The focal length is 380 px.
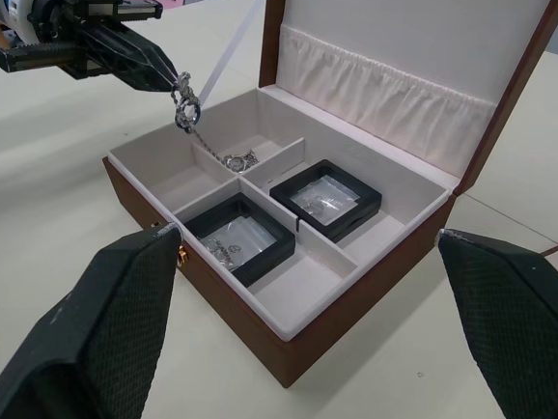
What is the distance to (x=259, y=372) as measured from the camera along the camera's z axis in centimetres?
23.3

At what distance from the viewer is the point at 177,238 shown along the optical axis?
0.322 ft

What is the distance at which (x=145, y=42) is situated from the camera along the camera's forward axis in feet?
0.817

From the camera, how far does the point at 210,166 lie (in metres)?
0.354

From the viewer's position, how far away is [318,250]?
284 mm

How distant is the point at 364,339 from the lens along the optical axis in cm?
24.7

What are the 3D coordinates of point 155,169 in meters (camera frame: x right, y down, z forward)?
(-0.112, -0.036, 0.341)

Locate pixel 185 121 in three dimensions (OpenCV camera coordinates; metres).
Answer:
(-0.066, -0.062, 0.266)

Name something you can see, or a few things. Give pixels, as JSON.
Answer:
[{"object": "silvery chain", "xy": [187, 108]}]

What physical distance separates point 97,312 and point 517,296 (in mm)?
76

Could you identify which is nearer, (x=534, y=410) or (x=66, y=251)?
(x=534, y=410)

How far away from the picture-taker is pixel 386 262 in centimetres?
23.7

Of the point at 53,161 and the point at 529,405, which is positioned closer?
the point at 529,405

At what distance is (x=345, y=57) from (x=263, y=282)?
0.200m

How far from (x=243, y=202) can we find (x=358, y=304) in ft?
0.417

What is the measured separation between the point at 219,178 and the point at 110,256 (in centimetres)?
27.9

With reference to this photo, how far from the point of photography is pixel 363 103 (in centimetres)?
32.1

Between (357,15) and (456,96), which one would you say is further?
(357,15)
